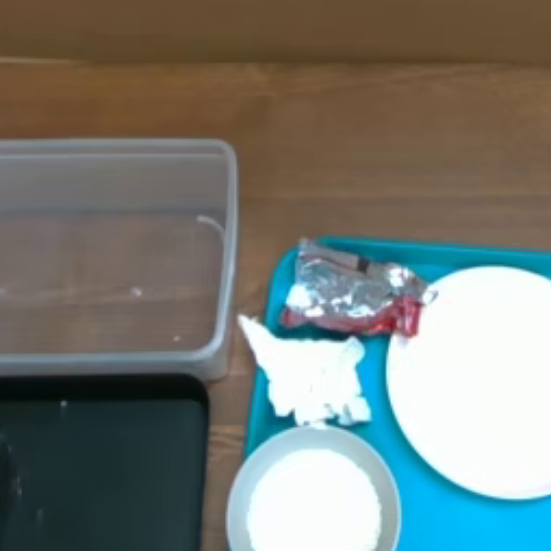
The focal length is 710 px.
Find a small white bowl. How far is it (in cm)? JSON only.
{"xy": [306, 437], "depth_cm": 52.9}
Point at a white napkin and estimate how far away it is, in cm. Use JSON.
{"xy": [311, 363], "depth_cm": 55.8}
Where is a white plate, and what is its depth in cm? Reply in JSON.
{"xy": [504, 380], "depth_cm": 57.1}
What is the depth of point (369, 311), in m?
0.56
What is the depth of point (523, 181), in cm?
67.4
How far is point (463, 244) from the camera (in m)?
0.64
